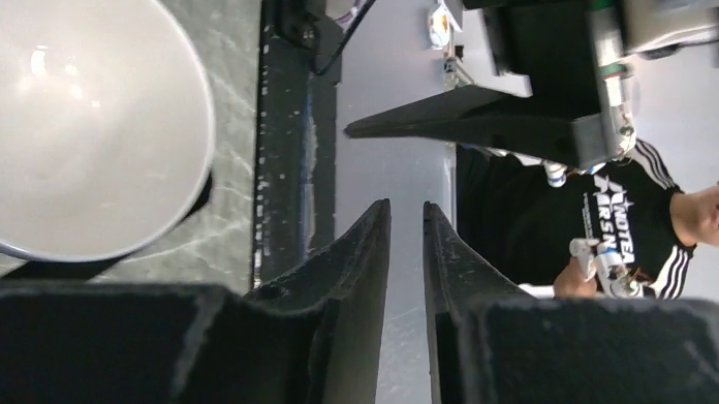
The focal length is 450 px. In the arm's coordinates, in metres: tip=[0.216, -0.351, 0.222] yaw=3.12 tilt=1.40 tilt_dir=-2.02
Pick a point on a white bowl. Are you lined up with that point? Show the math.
White bowl: at (73, 166)
Going straight down, the gripper lands at: (159, 219)
Error right in the picture ≈ -0.007 m
Error up in the picture ≈ 0.026 m
Picture right, in the arm's axes = (cos(yaw), sin(yaw)) = (cos(3.12), sin(3.12)) = (-1.000, 0.022)
Picture up, in the arm's axes = (-sin(yaw), cos(yaw)) = (-0.022, -1.000)
Move = error right * picture right + error up * picture up = -0.007 * (-1.000, 0.022) + 0.026 * (-0.022, -1.000) = (0.006, -0.026) m
New position = tip + move = (0.216, -0.351) + (0.006, -0.026) = (0.222, -0.377) m
Distance to move = sqrt(0.006^2 + (-0.026)^2) = 0.027 m
Lined up (within 0.02 m)? 0.027 >= 0.02, so no
